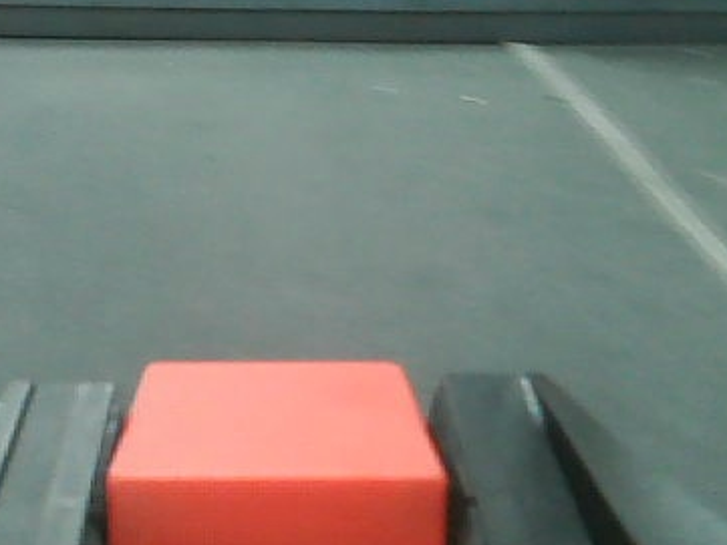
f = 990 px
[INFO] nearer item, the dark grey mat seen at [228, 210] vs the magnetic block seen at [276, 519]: The magnetic block
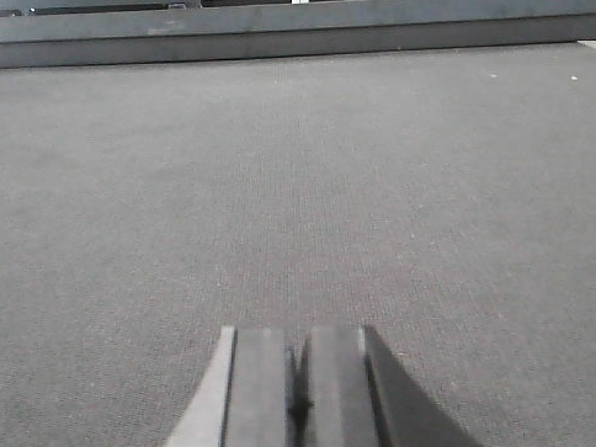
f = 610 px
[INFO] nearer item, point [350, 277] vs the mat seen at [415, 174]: Point [350, 277]
